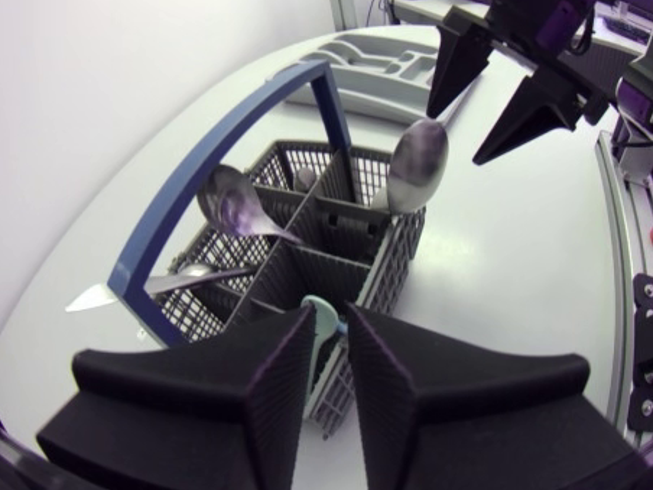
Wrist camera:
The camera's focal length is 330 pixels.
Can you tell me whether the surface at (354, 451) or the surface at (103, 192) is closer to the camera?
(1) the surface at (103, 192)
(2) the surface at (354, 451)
(2) the surface at (354, 451)
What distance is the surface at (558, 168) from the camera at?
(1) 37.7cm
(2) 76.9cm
(1) 37.7cm
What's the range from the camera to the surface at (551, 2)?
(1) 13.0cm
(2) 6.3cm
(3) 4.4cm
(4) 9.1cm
(1) 13.0cm
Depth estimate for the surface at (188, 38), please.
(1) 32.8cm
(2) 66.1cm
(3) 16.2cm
(2) 66.1cm
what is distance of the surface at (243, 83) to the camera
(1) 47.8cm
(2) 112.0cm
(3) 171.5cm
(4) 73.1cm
(4) 73.1cm
